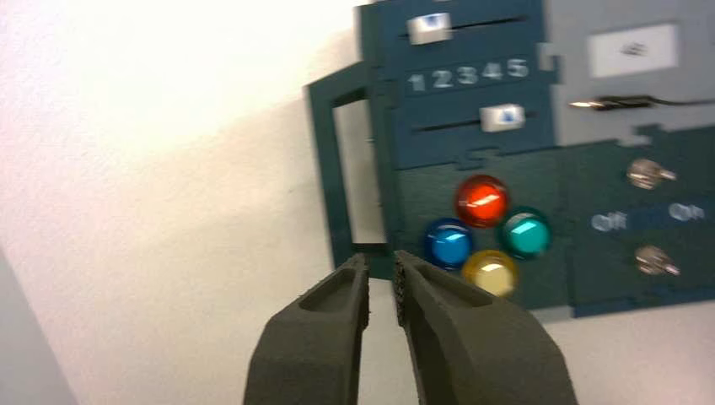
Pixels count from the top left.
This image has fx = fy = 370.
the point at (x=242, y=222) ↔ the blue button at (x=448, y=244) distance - 17.8 centimeters
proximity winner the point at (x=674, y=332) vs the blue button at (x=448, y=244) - The blue button at (x=448, y=244)
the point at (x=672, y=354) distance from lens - 31.6 centimeters
